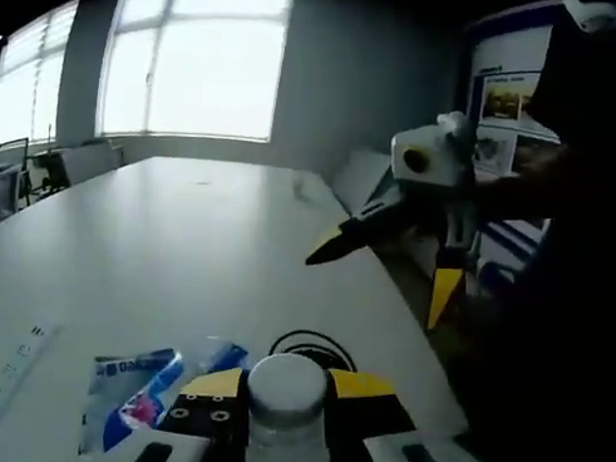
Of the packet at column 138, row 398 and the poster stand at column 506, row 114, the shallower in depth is the packet.
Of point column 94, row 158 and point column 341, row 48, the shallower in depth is point column 94, row 158.
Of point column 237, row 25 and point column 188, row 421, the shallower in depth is point column 188, row 421.
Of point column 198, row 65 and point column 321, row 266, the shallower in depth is point column 321, row 266.
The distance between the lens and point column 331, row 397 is 0.3 feet.
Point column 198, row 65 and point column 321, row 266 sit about 6.9 feet from each other.
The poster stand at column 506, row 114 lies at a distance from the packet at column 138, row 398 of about 6.6 feet.
